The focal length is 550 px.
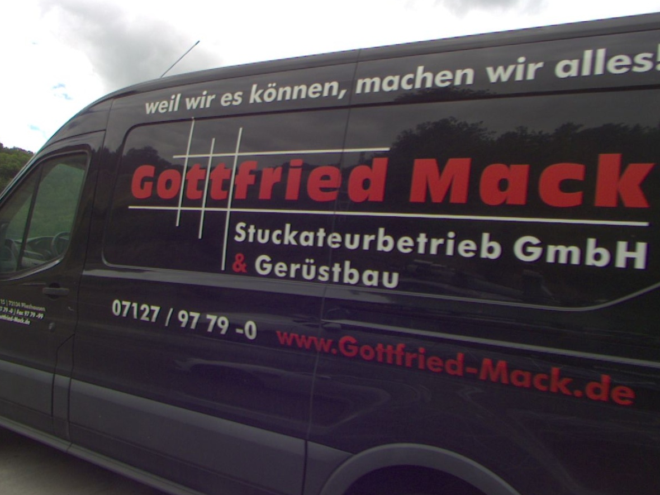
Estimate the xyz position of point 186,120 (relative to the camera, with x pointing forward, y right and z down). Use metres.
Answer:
(2.74, -0.73, -0.62)

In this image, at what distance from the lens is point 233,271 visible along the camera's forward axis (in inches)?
96.5

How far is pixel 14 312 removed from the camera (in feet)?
10.3

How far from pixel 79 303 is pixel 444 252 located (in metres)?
2.01

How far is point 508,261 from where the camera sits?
2.02 meters

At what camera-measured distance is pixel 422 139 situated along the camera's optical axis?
2164mm

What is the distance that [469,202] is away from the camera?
6.87 feet

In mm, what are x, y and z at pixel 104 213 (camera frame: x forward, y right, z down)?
(2860, -1212, -179)

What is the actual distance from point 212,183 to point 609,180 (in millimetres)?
1567

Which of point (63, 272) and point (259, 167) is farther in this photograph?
point (63, 272)

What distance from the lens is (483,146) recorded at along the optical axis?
6.89 feet

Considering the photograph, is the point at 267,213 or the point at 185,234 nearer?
the point at 267,213

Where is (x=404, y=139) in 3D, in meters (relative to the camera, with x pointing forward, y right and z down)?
(2.17, 0.28, -0.39)

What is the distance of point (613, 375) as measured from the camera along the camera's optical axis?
187cm

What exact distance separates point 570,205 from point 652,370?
1.84 ft

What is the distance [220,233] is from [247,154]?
37cm

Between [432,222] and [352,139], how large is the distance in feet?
1.57

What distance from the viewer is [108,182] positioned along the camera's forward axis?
2854 millimetres

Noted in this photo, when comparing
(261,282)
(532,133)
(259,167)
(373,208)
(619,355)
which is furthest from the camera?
(259,167)

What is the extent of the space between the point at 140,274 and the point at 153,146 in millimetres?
642

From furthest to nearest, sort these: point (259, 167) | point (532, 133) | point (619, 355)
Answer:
point (259, 167), point (532, 133), point (619, 355)

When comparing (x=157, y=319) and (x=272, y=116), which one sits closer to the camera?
(x=272, y=116)

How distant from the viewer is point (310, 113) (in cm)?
246
